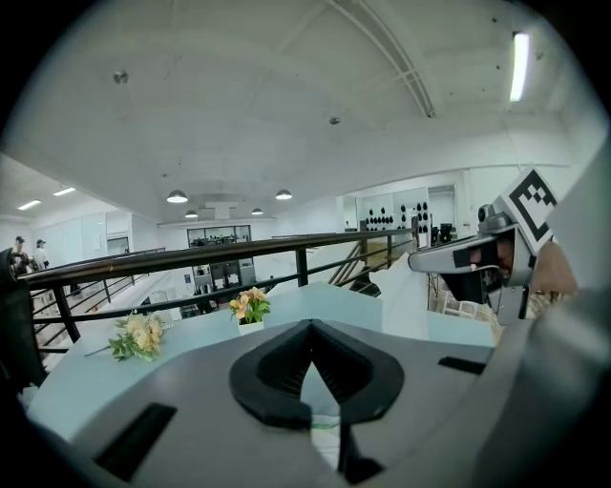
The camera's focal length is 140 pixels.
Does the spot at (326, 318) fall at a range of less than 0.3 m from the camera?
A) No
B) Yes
A) No
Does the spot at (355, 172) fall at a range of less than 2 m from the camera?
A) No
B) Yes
A) No
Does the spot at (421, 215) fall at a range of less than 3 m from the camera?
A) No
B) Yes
A) No
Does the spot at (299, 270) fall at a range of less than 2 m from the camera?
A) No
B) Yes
B) Yes
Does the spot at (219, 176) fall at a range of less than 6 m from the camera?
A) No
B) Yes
B) Yes
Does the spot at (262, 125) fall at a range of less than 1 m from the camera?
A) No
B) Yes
A) No
